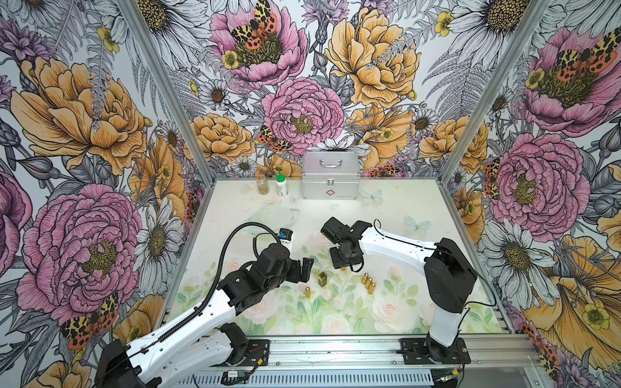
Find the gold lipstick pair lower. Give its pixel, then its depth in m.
(370, 286), 0.847 m
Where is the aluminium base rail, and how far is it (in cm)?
(340, 361), 74.8 cm
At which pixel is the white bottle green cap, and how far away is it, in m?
(281, 183), 1.119 m
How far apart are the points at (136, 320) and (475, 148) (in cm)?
139.4
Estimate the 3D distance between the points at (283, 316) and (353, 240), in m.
0.40
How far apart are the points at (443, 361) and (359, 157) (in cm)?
83.7
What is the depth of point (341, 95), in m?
0.95
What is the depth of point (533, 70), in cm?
76.2
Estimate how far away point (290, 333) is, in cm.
79.1
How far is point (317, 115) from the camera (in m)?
1.01
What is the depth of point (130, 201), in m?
0.74
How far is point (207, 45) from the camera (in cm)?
81.5
